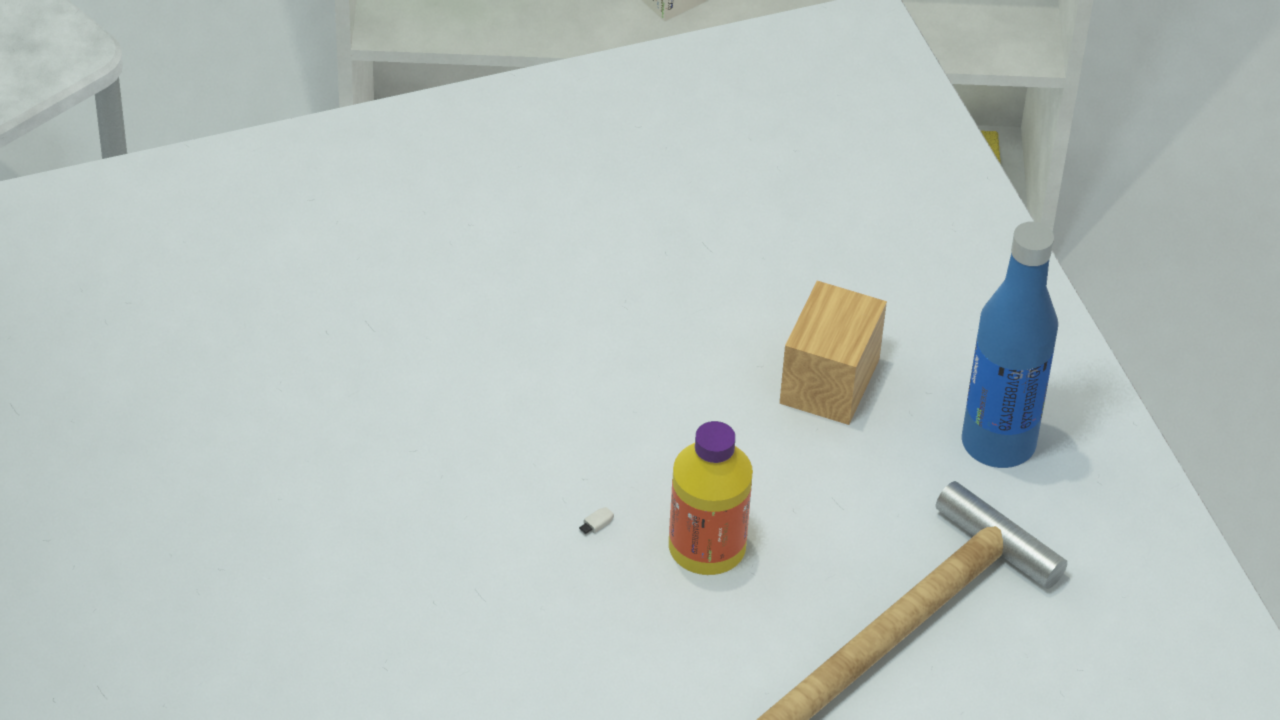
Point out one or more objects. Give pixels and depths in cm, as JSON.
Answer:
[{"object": "bottle", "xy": [1013, 356], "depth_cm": 258.6}, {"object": "plug", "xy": [597, 520], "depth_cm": 262.2}]

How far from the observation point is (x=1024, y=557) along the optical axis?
2.59 meters

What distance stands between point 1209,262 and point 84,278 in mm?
1752

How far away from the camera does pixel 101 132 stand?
3691mm

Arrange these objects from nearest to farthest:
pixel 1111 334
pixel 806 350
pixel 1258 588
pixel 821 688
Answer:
pixel 821 688 → pixel 806 350 → pixel 1258 588 → pixel 1111 334

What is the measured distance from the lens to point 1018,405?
2627mm

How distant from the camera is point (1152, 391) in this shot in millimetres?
3968

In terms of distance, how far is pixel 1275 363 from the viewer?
4.00 m

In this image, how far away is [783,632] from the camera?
8.413 ft

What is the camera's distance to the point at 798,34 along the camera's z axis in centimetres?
301.5

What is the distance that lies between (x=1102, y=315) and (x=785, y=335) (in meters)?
1.35

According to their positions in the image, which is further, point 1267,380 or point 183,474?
point 1267,380

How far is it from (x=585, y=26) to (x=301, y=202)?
1069 mm

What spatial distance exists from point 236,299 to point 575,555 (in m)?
0.38

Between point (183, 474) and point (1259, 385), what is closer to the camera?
point (183, 474)

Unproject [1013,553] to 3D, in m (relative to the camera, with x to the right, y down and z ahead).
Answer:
(0.285, 0.148, 2.599)

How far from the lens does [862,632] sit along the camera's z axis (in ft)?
8.33

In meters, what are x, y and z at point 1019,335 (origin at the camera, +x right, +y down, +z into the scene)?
(0.287, -0.019, 2.574)
